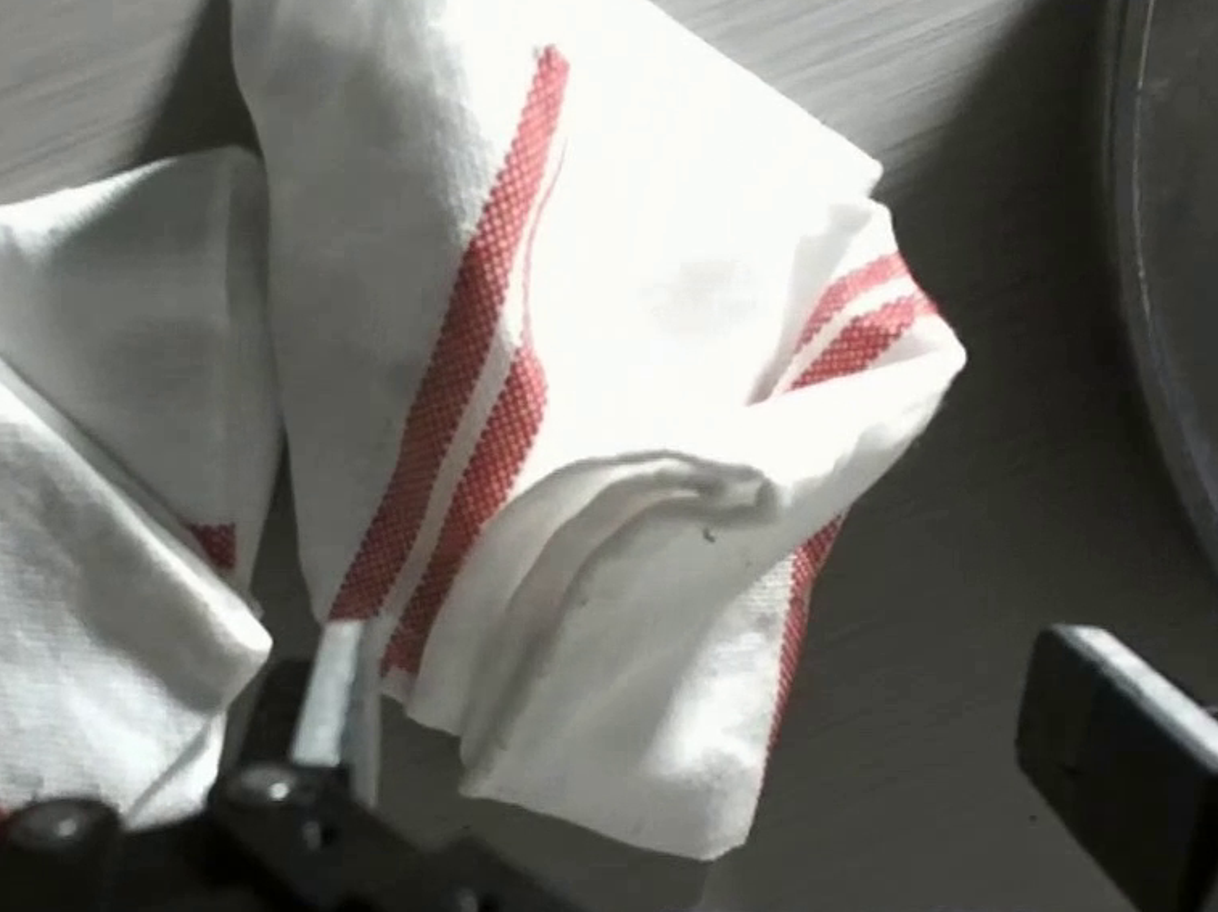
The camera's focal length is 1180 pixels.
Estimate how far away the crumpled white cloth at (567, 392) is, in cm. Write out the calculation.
True size ≈ 13.4 cm
Endpoints: (287, 431), (956, 340)
Size in the image = √((956 - 287)² + (431 - 340)²) = 675 px
Depth = focal length × true size / size in the image = 1180 × 13.4 / 675 = 23.4 cm
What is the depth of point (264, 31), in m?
0.234
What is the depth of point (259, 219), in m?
0.257
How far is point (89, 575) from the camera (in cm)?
25.4
